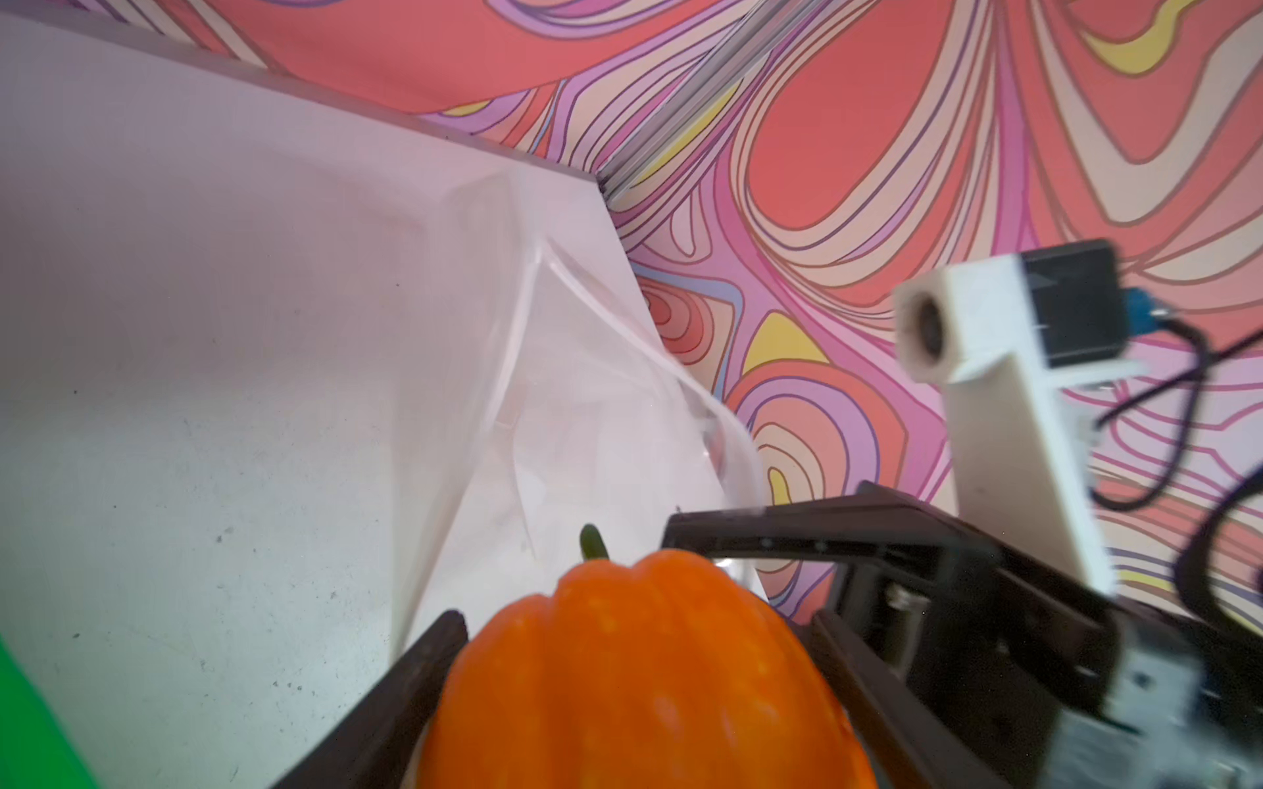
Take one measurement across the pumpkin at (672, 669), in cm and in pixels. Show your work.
Real span ≈ 6.0 cm
Edges: (450, 669), (816, 669)
Span in pixels = 816 - 450 = 366 px
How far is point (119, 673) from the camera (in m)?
0.195
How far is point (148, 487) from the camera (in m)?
0.221
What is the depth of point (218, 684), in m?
0.215
